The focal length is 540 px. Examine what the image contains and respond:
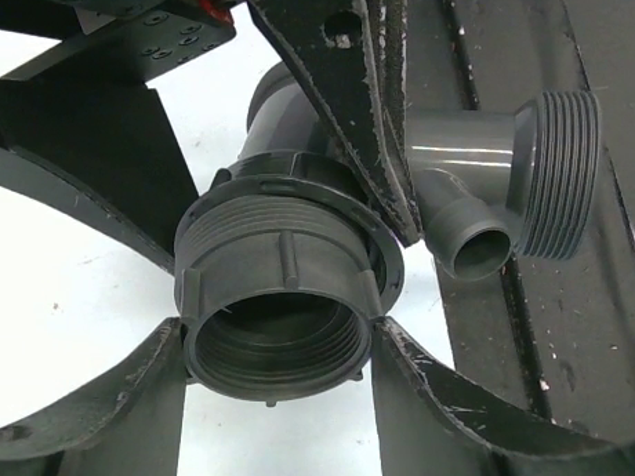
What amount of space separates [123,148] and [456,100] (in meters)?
0.223

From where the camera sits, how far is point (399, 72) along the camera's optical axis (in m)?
0.159

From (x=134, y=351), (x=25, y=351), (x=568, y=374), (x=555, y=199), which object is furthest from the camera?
(x=25, y=351)

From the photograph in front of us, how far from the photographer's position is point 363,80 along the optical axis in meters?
0.120

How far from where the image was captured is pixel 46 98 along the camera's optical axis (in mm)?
140

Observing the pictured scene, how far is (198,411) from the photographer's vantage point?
1.040ft

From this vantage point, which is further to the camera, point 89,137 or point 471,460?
point 89,137

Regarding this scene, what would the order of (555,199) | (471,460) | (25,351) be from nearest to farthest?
(471,460) < (555,199) < (25,351)

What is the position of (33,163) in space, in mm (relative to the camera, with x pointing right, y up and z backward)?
(-71, 19, -131)

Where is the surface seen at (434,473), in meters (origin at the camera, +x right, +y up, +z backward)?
(0.017, -0.035, -0.080)

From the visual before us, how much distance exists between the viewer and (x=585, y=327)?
0.928 ft

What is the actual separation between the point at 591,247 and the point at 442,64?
0.137 meters

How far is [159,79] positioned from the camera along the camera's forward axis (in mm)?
375

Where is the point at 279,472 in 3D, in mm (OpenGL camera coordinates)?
(-21, -132, -299)

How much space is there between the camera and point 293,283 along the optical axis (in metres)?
0.129

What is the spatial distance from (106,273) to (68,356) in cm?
5.9

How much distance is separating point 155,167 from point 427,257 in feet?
0.599

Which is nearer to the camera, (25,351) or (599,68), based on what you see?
(599,68)

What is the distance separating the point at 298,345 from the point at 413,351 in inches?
2.29

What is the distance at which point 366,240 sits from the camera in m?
0.159

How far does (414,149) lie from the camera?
6.93 inches

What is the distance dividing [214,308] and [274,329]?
36mm

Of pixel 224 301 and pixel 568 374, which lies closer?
pixel 224 301
